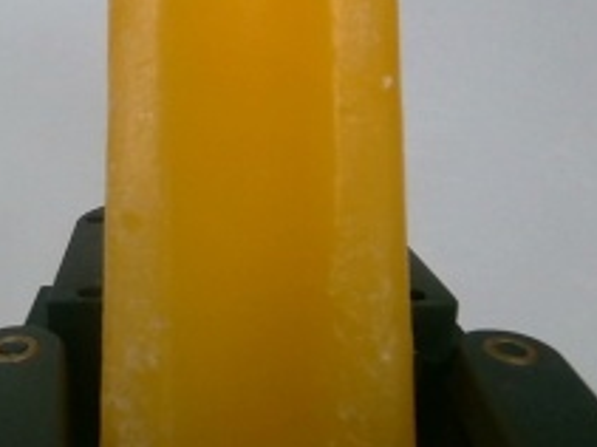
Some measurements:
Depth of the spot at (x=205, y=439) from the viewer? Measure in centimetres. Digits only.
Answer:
6.6
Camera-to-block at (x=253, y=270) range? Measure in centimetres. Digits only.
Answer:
7.0
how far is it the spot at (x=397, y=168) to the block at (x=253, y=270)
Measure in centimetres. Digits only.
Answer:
2.2
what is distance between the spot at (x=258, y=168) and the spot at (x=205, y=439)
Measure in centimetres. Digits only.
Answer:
3.1
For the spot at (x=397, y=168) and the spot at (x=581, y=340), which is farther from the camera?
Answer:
spot at (x=581, y=340)
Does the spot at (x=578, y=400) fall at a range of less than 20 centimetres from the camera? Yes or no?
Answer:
Yes.
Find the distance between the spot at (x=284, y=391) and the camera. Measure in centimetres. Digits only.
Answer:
6.8
